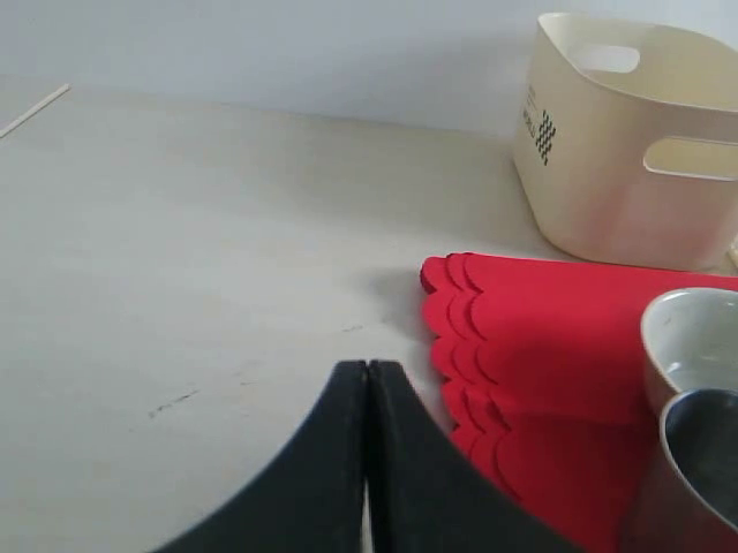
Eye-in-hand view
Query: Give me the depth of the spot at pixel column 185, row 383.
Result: About 33.2 cm
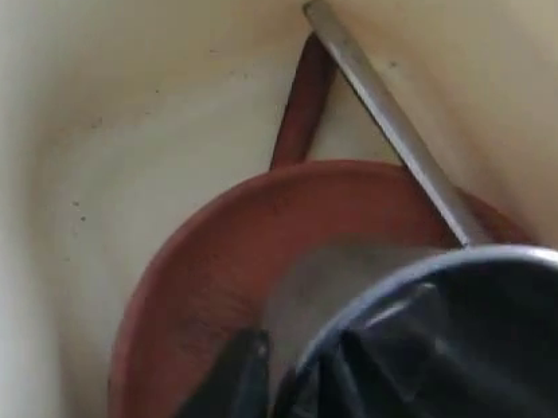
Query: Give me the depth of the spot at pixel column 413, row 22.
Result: About 23.1 cm
